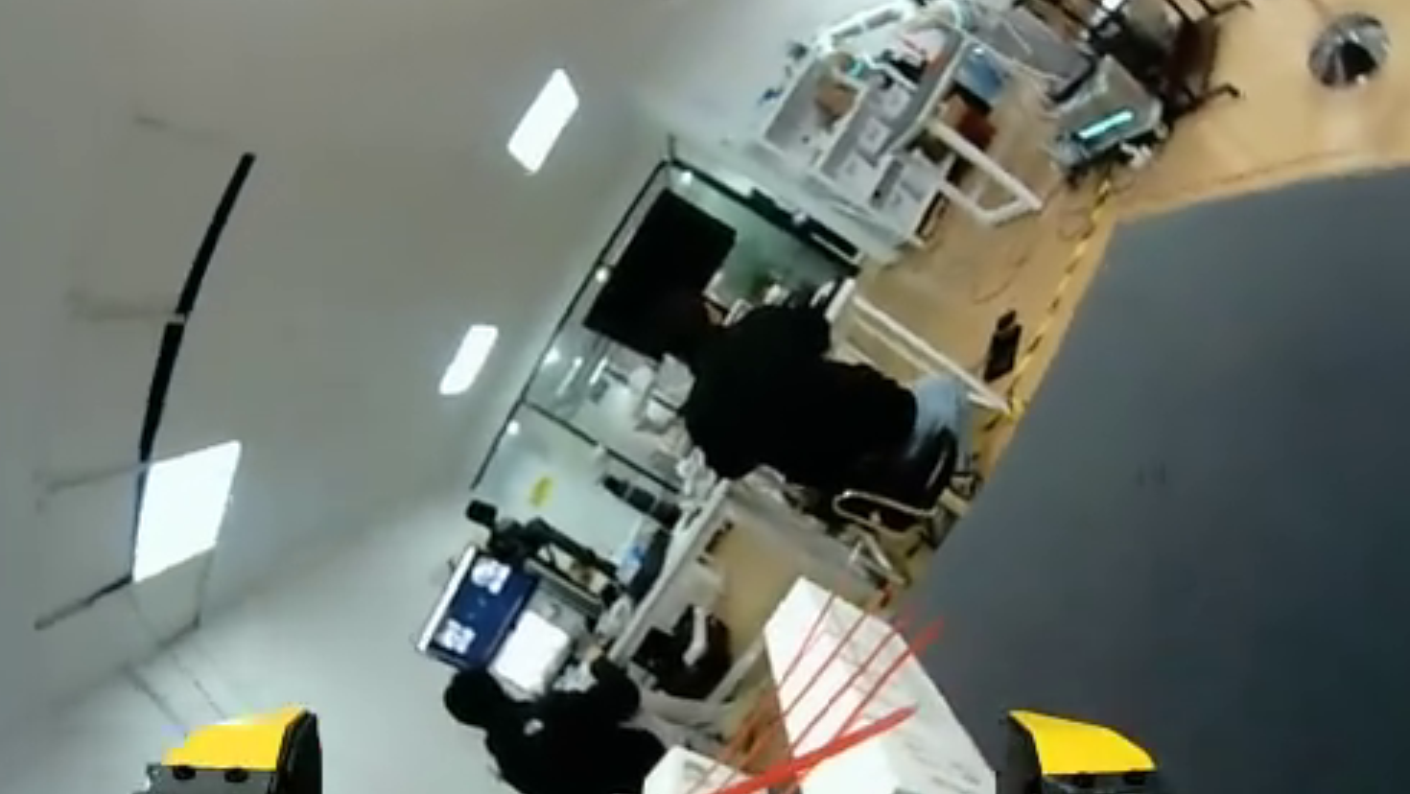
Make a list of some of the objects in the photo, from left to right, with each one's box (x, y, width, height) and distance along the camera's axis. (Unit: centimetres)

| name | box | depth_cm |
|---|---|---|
| ceiling light | [132, 440, 110, 141] | 204.4 |
| computer monitor | [417, 547, 121, 120] | 256.4 |
| ceiling light | [440, 325, 58, 72] | 468.0 |
| computer monitor | [489, 607, 87, 89] | 265.0 |
| ceiling light | [506, 69, 72, 104] | 342.1 |
| computer monitor | [584, 190, 153, 170] | 213.4 |
| desk | [607, 483, 121, 179] | 203.4 |
| white shelf | [751, 3, 291, 259] | 402.6 |
| black office chair | [803, 432, 178, 115] | 142.8 |

